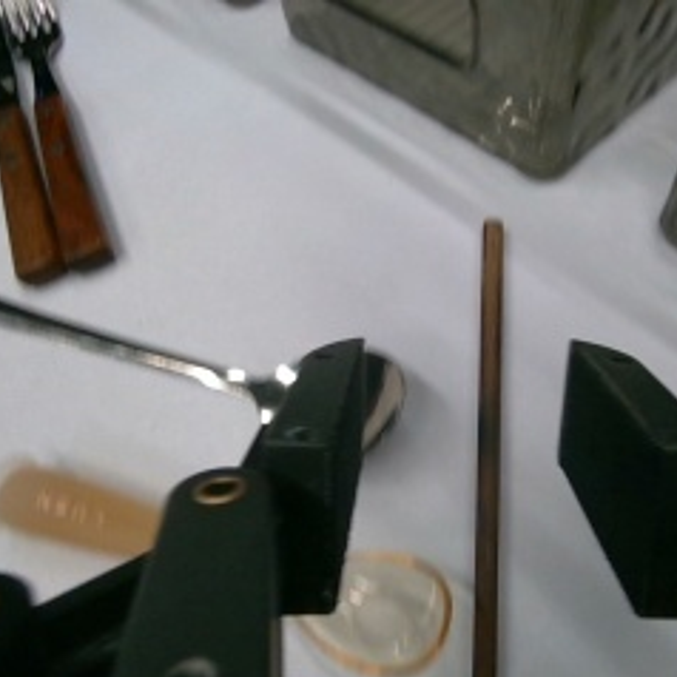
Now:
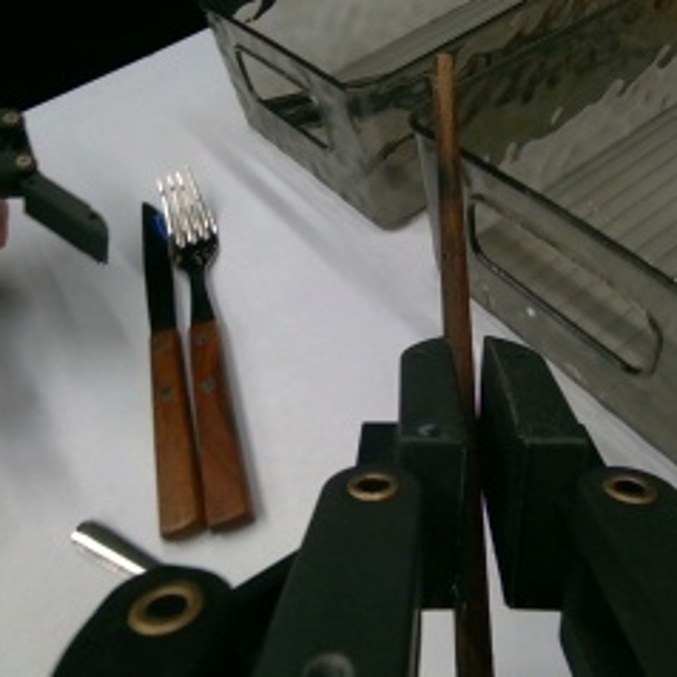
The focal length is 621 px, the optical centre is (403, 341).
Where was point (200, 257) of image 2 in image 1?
[43, 50]
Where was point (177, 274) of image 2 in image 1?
[18, 63]
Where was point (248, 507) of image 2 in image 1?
[107, 248]
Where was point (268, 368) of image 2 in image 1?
[122, 135]
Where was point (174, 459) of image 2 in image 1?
[26, 211]
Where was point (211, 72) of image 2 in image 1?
out of view
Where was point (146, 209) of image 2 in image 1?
out of view
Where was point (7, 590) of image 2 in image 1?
out of view
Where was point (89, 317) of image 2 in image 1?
out of view
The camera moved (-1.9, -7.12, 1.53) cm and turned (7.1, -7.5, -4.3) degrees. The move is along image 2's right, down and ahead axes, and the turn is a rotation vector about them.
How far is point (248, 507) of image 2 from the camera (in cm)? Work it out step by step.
Same point in image 1: (107, 248)
Lens distortion: small
Corrected for the turn = (107, 248) rotated by (-7.1, 7.5, 4.3) degrees = (209, 311)
Parallax in y = 311 - 507 = -196 px
Pixels from centre = 311 - 341 = -30 px
Depth = (focal length × move down - pixels from centre × move ahead) / parallax = (621 × (-7.12) - (-30) × 1.53) / (-196) = (-4421.52 - (-45.9)) / (-196) = -4375.62 / (-196) = 22.3 cm
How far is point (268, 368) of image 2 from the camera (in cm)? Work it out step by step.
Same point in image 1: (122, 135)
Lens distortion: small
Corrected for the turn = (122, 135) rotated by (-7.1, 7.5, 4.3) degrees = (234, 209)
Parallax in y = 209 - 368 = -159 px
Pixels from centre = 209 - 341 = -132 px
Depth = (focal length × move down - pixels from centre × move ahead) / parallax = (621 × (-7.12) - (-132) × 1.53) / (-159) = (-4421.52 - (-201.96)) / (-159) = -4219.56 / (-159) = 26.5 cm
